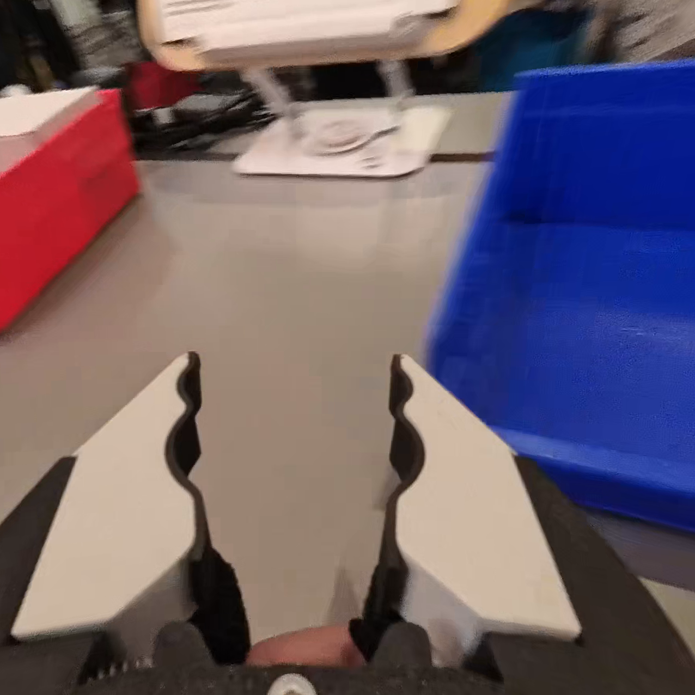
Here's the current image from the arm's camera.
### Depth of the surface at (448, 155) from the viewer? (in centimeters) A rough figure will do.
Depth: 52 cm.

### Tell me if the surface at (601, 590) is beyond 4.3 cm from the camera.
yes

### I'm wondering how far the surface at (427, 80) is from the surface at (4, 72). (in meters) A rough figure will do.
Estimated: 1.56 m.

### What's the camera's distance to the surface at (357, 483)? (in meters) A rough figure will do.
Maybe 0.25 m.

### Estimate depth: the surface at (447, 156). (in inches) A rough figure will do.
20 in.

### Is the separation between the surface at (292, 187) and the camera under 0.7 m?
yes

